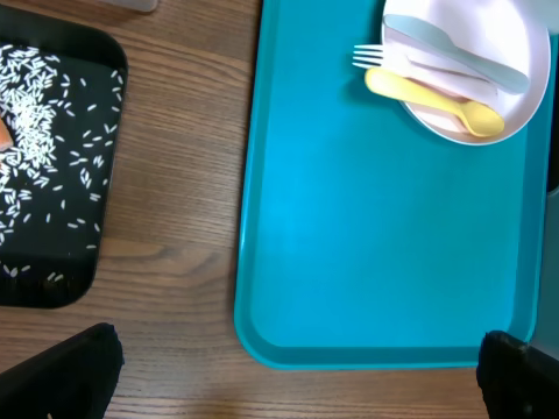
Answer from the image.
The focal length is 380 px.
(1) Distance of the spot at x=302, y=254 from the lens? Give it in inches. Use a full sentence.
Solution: The estimated depth of the spot at x=302, y=254 from the camera is 12.9in.
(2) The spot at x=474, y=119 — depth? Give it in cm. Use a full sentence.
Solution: Along the camera's viewing axis, the spot at x=474, y=119 is 33.8cm out.
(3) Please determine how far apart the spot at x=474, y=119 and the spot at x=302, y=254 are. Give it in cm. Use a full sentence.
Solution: Measured point to point, the spot at x=474, y=119 and the spot at x=302, y=254 are 20.2cm apart.
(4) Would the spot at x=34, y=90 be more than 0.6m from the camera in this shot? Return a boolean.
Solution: False
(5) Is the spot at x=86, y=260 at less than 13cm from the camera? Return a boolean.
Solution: False
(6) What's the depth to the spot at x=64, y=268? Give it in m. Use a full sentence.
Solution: The spot at x=64, y=268 has a depth from the camera of 0.286m.
